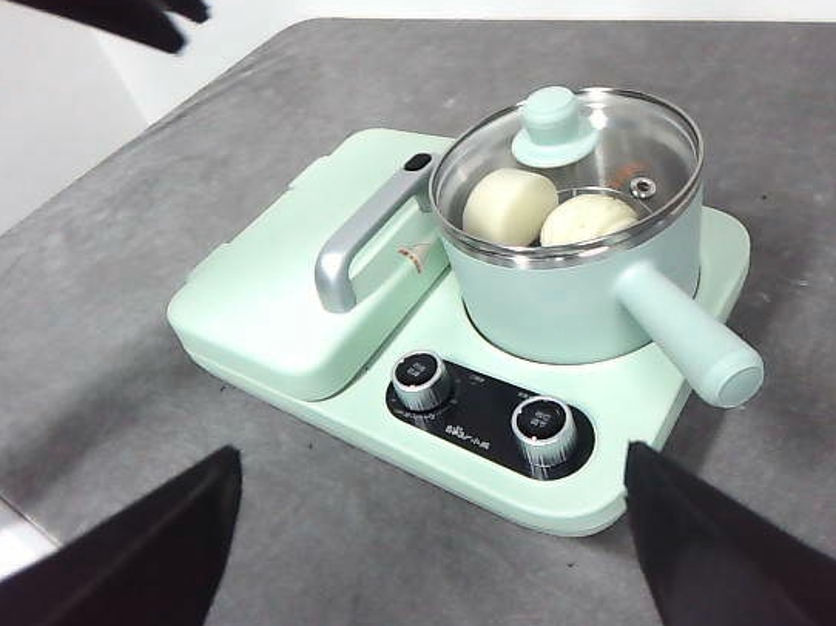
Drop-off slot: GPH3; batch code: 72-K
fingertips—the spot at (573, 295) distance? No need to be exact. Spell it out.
ten inches
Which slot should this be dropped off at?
GPH3
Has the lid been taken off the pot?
No, it's still on
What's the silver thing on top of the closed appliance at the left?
A handle
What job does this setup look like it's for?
Steaming or cooking buns
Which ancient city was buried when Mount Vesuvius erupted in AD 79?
Pompeii
